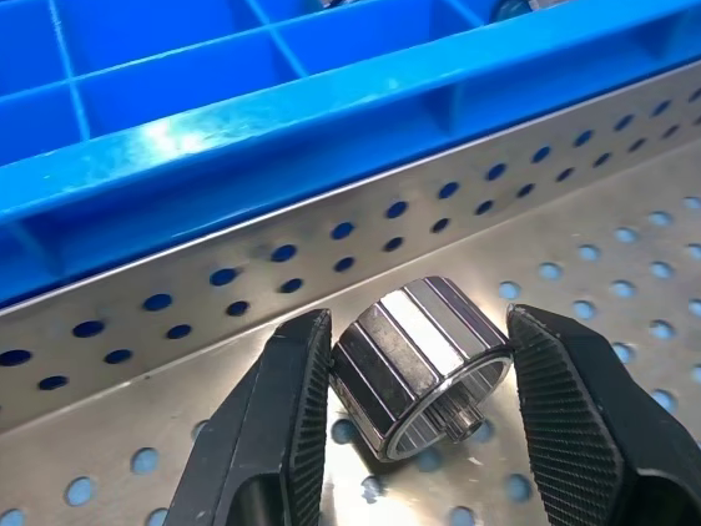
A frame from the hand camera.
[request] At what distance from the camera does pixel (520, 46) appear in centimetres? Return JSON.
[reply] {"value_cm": 11.3}
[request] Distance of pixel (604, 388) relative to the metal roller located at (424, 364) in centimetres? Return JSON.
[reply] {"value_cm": 3.0}
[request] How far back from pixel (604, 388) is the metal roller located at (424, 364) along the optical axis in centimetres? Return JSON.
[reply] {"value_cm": 2.1}
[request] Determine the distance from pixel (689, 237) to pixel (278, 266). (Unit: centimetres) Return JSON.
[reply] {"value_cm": 13.3}
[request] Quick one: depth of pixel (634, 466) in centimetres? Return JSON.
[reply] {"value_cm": 5.6}
